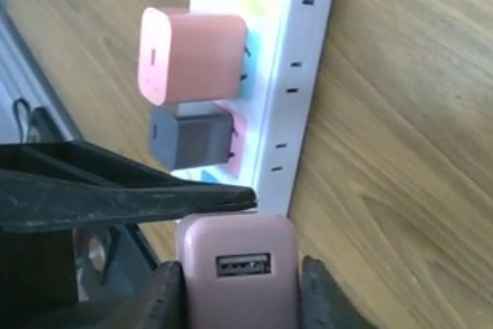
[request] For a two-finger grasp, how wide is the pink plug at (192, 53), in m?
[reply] It measures about 0.048 m.
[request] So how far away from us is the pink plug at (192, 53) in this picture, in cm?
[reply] Roughly 27.7 cm.
